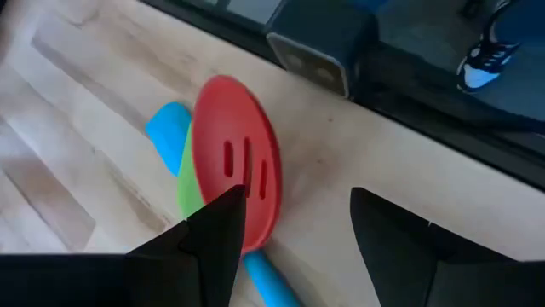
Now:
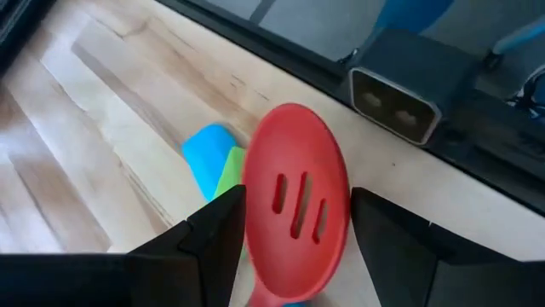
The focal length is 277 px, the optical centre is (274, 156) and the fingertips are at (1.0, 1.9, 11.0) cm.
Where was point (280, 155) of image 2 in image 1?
[222, 125]
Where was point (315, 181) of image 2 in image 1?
[255, 144]
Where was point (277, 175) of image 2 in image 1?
[223, 142]
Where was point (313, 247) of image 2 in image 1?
[261, 202]
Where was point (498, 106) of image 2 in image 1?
[399, 54]
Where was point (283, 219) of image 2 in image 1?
[235, 181]
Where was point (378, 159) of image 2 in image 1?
[316, 117]
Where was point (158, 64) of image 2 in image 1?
[115, 50]
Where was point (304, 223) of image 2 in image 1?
[252, 183]
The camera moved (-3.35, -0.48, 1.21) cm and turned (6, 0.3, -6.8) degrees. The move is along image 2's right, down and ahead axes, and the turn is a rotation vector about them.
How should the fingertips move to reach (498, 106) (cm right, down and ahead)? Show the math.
In image 1: (399, 54)
Lens distortion: small
Without the rotation = (399, 54) rotated by (-6, -0.3, 6.8) degrees = (403, 101)
Disparity in x = 403 - 498 = -95 px
Pixels from centre = 403 - 274 = 129 px
Depth = (focal length × move right - pixels from centre × move ahead) / disparity = (277 × (-3.35) - 129 × 1.21) / (-95) = (-927.95 - 156.09) / (-95) = -1084.04 / (-95) = 11.4 cm
Right of the camera ≈ 9.4 cm
Down from the camera ≈ -2.1 cm
From the fingertips = (right, down, depth) - fingertips = (9.4, -2.1, 11.4) - (1.0, 1.9, 11.0) = (8.4, -4.0, 0.4) cm
Between the fingers? no
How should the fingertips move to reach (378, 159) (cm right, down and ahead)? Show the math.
In image 1: (316, 117)
Lens distortion: small
Without the rotation = (316, 117) rotated by (-6, -0.3, 6.8) degrees = (317, 151)
Disparity in x = 317 - 378 = -61 px
Pixels from centre = 317 - 274 = 43 px
Depth = (focal length × move right - pixels from centre × move ahead) / disparity = (277 × (-3.35) - 43 × 1.21) / (-61) = (-927.95 - 52.03) / (-61) = -979.98 / (-61) = 16.1 cm
Right of the camera = (x - centre x) × depth / focal length = (378 - 274) × 16.1 / 277 = 6.0 cm
Down from the camera = (y - centre y) × depth / focal length = (159 - 156) × 16.1 / 277 = 0.2 cm
From the fingertips = (right, down, depth) - fingertips = (6.0, 0.2, 16.1) - (1.0, 1.9, 11.0) = (5.0, -1.7, 5.1) cm
Between the fingers? no
